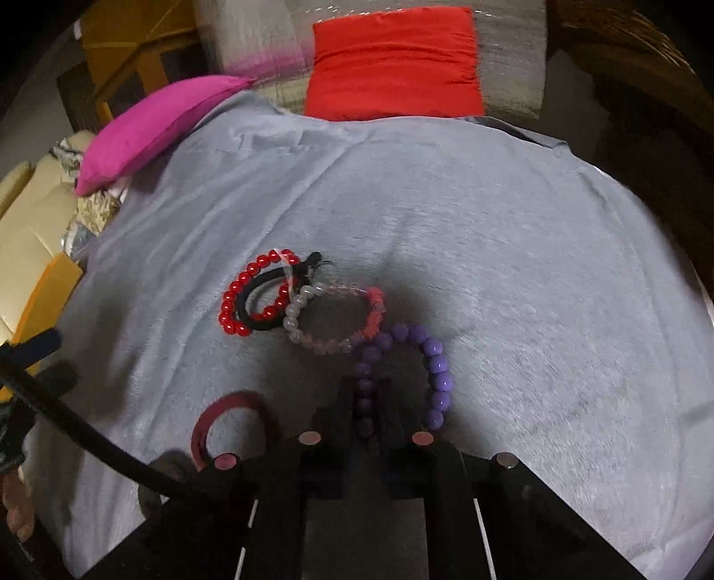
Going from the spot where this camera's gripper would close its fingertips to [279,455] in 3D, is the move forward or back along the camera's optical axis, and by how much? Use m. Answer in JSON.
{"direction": "back", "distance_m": 0.064}

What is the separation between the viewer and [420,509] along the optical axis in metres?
0.094

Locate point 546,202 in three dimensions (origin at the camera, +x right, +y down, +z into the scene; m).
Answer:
(0.171, -0.104, 0.196)

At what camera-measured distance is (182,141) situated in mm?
365

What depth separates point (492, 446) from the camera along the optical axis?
10.5cm

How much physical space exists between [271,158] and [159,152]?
10.07 inches

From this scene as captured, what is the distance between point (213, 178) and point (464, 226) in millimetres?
352

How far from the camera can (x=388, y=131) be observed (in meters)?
0.324

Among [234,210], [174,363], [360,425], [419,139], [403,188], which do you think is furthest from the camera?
[419,139]

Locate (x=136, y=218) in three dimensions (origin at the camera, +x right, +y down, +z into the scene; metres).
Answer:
(-0.396, -0.169, 0.338)

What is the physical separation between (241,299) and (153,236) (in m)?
0.234

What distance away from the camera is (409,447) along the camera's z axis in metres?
0.070

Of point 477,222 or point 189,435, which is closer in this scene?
point 189,435

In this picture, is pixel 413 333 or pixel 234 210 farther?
pixel 234 210

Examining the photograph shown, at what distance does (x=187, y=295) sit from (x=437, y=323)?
0.604ft

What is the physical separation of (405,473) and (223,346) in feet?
0.429

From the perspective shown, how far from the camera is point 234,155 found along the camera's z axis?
35.3 centimetres

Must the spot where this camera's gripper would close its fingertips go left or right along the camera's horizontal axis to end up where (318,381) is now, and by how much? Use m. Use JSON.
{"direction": "left", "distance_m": 0.022}

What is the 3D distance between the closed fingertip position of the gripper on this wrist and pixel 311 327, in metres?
0.046

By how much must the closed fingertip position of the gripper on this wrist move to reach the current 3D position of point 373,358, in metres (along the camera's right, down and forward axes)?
(0.005, -0.016, 0.002)

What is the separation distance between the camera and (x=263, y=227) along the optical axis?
219 millimetres

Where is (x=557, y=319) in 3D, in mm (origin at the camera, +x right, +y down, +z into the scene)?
(116, 3, 133)

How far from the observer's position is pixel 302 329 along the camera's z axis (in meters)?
0.149

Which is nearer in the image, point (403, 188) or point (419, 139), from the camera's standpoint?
point (403, 188)

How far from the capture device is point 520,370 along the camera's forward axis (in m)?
0.122

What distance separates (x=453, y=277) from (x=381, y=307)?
50 millimetres

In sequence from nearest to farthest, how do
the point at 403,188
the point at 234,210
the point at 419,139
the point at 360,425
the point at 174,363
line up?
the point at 360,425 < the point at 174,363 < the point at 403,188 < the point at 234,210 < the point at 419,139
